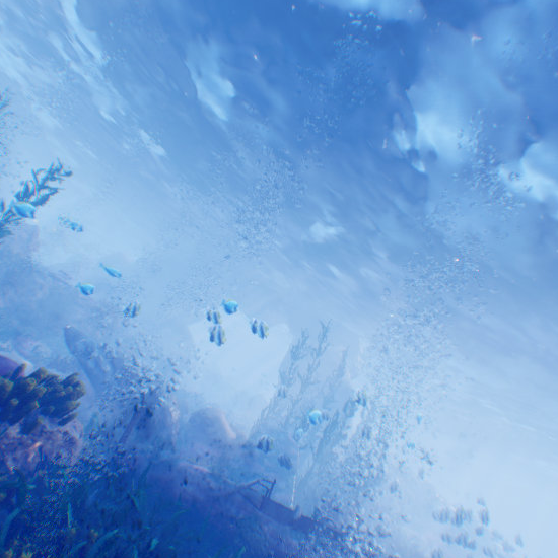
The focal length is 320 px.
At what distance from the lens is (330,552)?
6.42 m

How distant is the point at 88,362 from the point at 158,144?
14175mm

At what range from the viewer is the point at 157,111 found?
55.4ft

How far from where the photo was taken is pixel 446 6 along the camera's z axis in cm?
738

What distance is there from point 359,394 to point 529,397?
22.3 metres

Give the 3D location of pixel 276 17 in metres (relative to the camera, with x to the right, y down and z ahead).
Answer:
(-0.09, -7.89, 9.56)

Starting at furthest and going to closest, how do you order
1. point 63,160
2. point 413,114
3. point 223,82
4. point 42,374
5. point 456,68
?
point 63,160
point 223,82
point 413,114
point 456,68
point 42,374

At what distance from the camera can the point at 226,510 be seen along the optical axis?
269 inches

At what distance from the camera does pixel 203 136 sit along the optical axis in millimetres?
16754

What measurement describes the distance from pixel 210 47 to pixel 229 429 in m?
14.9

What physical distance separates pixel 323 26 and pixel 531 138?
6622 mm

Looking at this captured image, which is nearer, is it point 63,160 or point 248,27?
point 248,27

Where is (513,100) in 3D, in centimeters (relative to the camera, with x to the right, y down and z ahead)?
(610, -465, 835)

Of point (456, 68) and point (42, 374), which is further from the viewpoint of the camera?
point (456, 68)

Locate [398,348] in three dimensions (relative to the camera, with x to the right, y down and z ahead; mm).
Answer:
(10762, 6230, 29670)

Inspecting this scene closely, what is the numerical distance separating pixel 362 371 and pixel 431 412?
1072 cm

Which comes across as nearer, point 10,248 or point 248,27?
point 248,27

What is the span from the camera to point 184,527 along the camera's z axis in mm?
6750

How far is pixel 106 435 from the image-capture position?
34.1 ft

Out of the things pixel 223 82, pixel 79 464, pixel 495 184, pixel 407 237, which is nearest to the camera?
pixel 79 464

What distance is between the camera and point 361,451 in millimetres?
12386

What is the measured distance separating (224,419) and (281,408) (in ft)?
27.7

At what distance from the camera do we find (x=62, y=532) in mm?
4598
